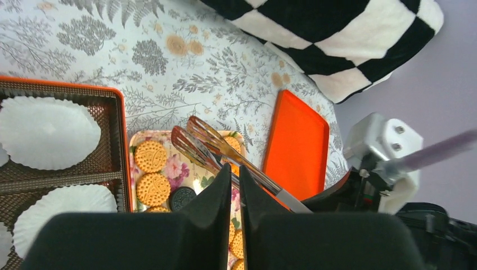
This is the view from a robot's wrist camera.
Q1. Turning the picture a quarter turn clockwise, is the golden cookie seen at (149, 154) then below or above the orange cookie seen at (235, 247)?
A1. Above.

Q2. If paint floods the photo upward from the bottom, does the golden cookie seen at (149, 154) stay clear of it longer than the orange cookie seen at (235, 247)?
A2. Yes.

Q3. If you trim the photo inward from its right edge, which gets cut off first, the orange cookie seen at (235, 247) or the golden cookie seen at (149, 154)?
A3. The orange cookie.

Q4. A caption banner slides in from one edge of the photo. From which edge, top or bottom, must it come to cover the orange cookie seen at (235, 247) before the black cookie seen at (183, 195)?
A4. Bottom.

